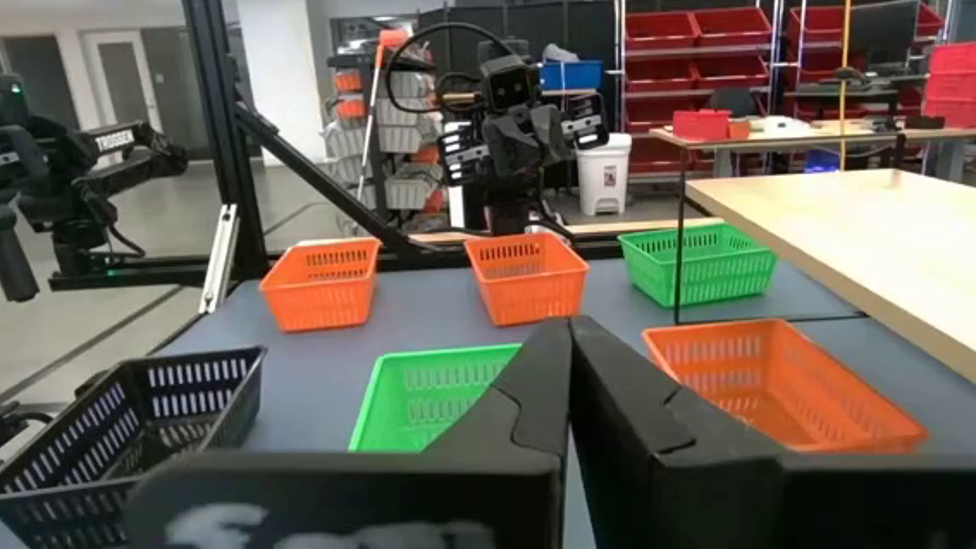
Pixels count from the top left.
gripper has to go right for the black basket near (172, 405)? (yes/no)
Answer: No
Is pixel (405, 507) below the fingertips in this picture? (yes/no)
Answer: Yes.
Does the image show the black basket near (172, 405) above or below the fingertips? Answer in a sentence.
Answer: In the image, the black basket near (172, 405) is below the fingertips.
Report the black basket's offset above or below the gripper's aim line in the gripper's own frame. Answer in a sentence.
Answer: In end-effector coordinates, the vertical delta from the gripper's pointing axis to the black basket is 21.8 centimeters down.
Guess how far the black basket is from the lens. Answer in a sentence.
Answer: The camera depth at the black basket is 43.7 centimeters.
